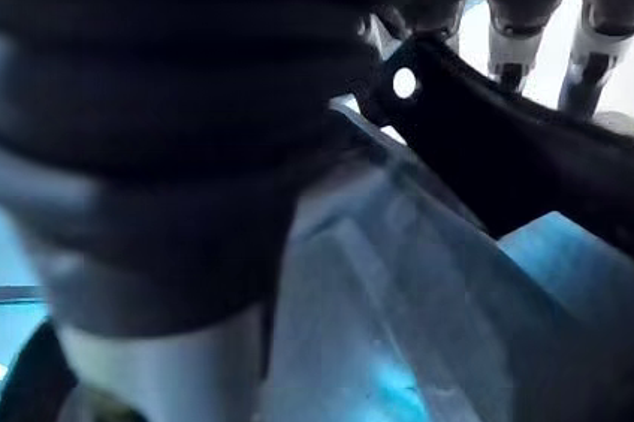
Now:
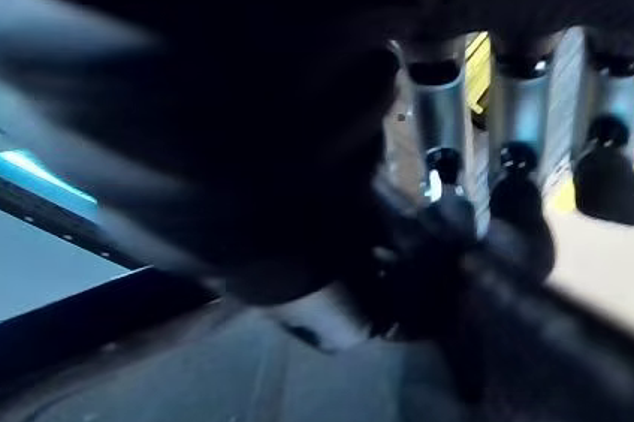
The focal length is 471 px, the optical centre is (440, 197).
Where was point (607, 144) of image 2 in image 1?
moved
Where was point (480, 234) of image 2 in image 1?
moved
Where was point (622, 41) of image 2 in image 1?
on the gripper
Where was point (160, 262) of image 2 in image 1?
on the gripper
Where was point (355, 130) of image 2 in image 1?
on the gripper
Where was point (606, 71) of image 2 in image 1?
on the gripper
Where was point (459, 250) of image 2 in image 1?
moved
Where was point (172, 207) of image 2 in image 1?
on the gripper
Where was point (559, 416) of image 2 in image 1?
moved
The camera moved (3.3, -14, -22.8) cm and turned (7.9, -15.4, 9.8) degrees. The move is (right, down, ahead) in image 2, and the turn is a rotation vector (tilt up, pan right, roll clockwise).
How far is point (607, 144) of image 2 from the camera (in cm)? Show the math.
Same point in image 1: it moved, so can't triangulate
Estimated depth ~ 13.1 cm
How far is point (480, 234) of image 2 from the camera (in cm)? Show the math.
Same point in image 1: it moved, so can't triangulate
Estimated depth ~ 14.0 cm
